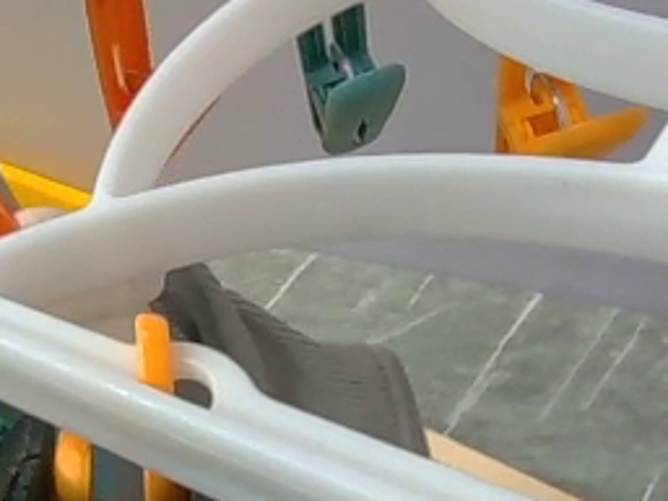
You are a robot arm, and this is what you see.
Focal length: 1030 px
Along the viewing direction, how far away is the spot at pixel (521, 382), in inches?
25.1 in

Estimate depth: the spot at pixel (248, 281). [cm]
70.7 cm

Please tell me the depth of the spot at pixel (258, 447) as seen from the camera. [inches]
3.9 in

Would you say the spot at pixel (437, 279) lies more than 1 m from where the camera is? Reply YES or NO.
NO

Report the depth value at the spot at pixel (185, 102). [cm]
14.7 cm

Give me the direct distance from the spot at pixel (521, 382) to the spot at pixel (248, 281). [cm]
19.3 cm

